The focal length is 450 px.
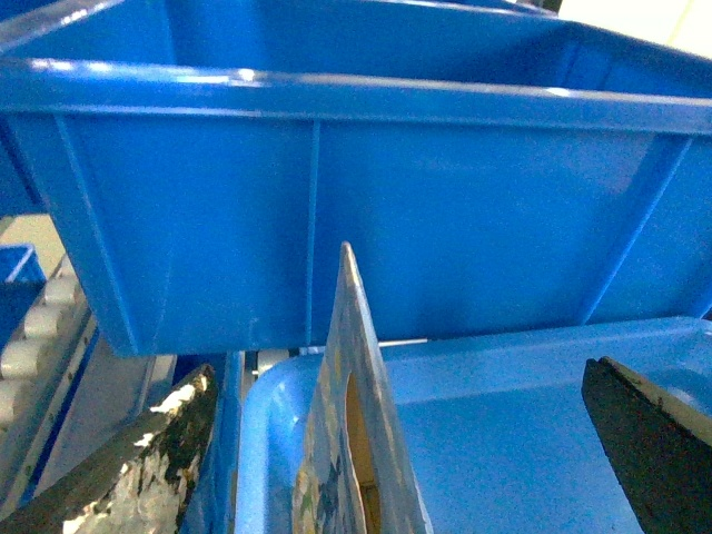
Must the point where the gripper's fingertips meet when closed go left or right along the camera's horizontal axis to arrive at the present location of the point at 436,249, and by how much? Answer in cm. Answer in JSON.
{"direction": "right", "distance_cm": 2.9}

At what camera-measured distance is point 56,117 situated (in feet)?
0.549

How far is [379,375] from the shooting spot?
10.5 centimetres

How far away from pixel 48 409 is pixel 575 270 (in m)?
0.333

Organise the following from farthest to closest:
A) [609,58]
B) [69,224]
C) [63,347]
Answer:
[609,58], [63,347], [69,224]

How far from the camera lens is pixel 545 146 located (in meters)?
0.216

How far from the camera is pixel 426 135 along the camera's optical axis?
200 mm

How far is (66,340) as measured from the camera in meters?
0.311

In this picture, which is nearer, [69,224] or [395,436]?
[395,436]

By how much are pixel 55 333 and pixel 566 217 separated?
0.356 meters

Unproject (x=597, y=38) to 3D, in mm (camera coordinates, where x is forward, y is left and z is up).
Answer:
(485, -251, 258)

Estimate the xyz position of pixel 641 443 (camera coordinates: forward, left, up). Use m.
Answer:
(0.084, -0.052, -0.032)

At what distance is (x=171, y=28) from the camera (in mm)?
456

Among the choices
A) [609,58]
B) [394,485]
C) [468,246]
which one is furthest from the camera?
[609,58]

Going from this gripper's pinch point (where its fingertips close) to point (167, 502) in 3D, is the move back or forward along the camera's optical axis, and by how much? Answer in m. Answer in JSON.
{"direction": "back", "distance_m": 0.022}

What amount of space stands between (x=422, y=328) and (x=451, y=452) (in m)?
0.075

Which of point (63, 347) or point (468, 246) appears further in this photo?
point (63, 347)

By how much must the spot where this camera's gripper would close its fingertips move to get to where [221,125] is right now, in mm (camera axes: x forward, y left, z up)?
(81, 67, 84)

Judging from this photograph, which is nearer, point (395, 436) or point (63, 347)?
point (395, 436)

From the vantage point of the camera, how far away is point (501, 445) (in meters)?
0.262

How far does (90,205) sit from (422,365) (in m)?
0.195

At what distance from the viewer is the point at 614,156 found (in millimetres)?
230

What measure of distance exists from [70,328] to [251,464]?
20.0 centimetres

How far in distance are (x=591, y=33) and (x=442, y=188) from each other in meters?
0.414

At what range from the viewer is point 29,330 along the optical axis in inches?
13.21

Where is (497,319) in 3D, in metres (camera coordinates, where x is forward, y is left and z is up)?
(0.295, -0.086, -0.030)

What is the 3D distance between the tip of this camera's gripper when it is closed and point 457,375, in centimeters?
19.3
